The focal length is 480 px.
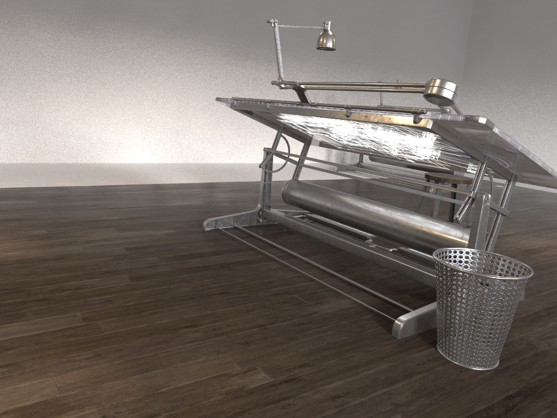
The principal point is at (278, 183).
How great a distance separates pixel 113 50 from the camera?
595cm

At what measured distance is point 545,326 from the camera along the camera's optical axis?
219cm

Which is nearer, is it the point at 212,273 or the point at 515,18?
the point at 212,273

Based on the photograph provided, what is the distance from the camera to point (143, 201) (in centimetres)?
407

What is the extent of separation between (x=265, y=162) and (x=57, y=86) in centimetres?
348

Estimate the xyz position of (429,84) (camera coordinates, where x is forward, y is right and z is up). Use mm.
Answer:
(1748, 550, 360)

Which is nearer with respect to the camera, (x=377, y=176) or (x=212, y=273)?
(x=212, y=273)

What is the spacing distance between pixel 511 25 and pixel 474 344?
358 inches

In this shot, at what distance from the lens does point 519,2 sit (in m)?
9.06

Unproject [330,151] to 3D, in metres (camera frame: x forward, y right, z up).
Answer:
(8.31, 0.90, 0.56)

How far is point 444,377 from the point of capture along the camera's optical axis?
1686 mm

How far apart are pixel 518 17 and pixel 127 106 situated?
24.3ft

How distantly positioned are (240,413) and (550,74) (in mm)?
9183

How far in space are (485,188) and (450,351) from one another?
5.37 metres

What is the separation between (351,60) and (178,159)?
352cm

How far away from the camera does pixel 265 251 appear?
297 centimetres

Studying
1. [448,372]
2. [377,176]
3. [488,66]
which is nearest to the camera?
[448,372]

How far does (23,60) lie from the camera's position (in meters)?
5.41

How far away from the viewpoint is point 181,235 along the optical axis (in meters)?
3.15

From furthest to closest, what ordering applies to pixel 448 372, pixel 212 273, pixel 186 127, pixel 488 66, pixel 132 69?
1. pixel 488 66
2. pixel 186 127
3. pixel 132 69
4. pixel 212 273
5. pixel 448 372

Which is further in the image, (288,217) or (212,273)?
(288,217)

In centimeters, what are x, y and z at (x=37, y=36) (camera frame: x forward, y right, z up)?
(545, -272, 166)

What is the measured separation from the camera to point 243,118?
283 inches
